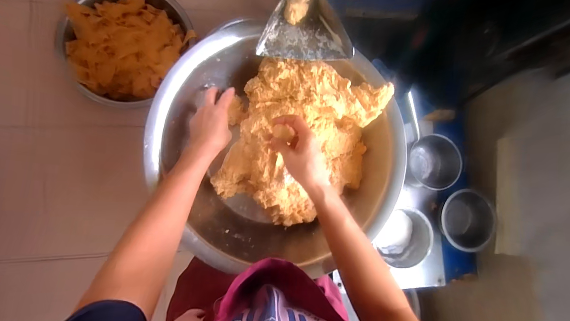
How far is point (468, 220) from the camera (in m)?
0.786
